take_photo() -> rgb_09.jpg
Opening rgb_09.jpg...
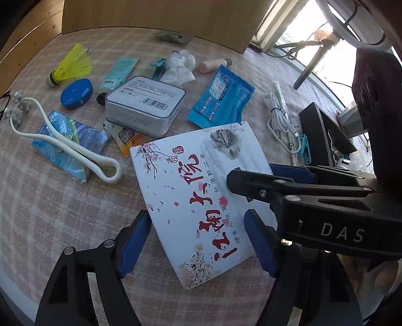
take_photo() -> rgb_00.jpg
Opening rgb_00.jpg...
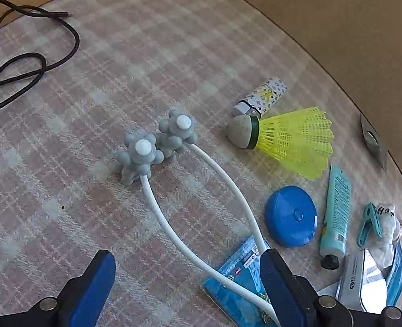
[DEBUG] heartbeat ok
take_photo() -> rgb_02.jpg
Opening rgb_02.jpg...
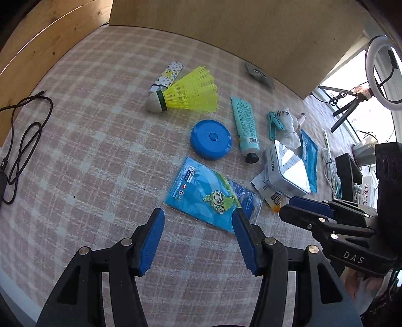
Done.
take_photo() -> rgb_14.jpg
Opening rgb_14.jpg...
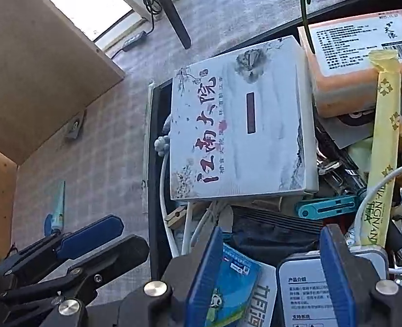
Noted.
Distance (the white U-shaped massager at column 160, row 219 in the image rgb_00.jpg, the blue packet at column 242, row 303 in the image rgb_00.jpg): 74 millimeters
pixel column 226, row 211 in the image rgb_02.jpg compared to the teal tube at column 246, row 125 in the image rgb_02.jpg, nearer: Pixel column 226, row 211 in the image rgb_02.jpg
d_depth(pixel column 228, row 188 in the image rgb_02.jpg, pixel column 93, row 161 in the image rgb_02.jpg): 35 millimeters
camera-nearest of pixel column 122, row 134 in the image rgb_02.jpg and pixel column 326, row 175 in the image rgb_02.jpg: Pixel column 122, row 134 in the image rgb_02.jpg
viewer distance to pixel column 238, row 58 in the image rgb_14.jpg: 235 millimeters
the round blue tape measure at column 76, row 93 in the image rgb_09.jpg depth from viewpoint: 125 millimeters
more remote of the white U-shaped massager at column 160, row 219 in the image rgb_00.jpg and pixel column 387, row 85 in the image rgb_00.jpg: Pixel column 387, row 85 in the image rgb_00.jpg
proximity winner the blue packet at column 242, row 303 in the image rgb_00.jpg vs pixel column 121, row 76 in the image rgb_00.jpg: The blue packet at column 242, row 303 in the image rgb_00.jpg
